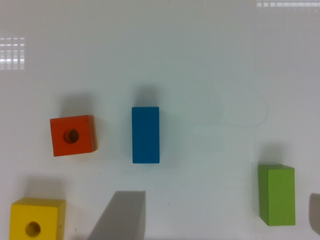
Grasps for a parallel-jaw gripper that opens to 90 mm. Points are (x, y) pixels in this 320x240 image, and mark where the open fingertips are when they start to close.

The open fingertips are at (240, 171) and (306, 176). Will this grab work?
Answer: Yes

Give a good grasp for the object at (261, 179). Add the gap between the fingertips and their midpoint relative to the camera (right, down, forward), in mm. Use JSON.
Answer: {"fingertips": [[250, 192], [296, 192]], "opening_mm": 50, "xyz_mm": [123, 80, 339]}

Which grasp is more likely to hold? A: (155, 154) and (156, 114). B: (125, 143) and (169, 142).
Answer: B

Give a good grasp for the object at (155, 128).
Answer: [[124, 135], [170, 134]]

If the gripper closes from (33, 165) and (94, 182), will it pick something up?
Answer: No

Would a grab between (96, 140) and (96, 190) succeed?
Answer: No

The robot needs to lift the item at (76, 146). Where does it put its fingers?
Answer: [[48, 138], [105, 131]]

